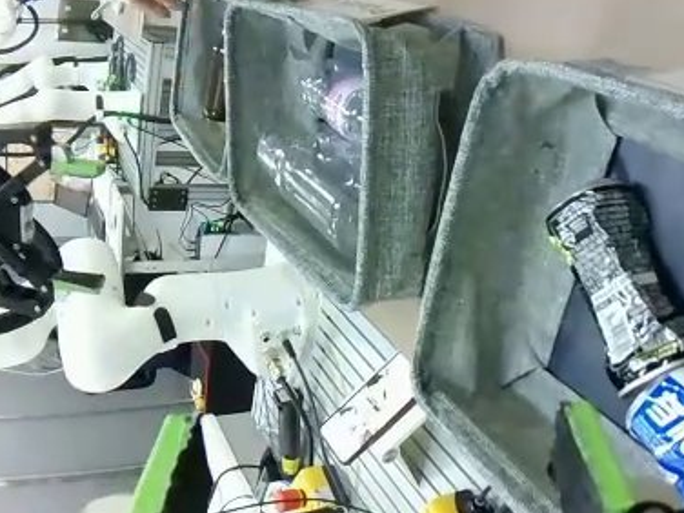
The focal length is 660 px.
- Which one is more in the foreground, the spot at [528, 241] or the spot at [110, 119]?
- the spot at [528, 241]
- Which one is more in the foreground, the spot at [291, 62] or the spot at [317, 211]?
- the spot at [317, 211]
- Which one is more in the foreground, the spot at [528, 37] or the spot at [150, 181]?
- the spot at [528, 37]
